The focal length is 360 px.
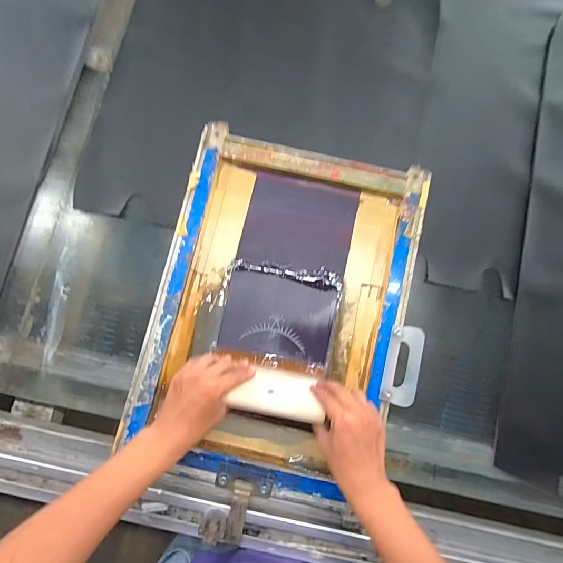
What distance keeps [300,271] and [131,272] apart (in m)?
0.283

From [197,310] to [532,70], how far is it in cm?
72.7

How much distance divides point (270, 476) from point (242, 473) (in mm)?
41

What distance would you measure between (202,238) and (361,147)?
33.8 cm

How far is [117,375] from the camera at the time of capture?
1.905 feet

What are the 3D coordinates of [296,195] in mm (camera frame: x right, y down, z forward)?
(27, -150, 625)

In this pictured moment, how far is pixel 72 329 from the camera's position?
1.980 ft

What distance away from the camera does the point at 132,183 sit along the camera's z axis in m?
0.619

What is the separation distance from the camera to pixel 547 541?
1.807 ft

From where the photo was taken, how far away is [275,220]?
0.621 metres

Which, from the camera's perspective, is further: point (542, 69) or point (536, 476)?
point (542, 69)

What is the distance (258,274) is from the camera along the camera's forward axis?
606 millimetres

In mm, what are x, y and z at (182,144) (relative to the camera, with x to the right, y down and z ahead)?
(-174, -241, 638)

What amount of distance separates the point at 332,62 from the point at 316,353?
0.520 meters

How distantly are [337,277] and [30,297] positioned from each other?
20.20 inches

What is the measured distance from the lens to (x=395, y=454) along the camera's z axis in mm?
560

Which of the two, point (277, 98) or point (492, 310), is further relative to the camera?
point (277, 98)

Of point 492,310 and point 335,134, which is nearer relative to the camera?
point 492,310

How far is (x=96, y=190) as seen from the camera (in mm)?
624

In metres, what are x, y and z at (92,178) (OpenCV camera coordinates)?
(-0.326, -0.178, 0.627)

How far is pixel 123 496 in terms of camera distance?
371 millimetres
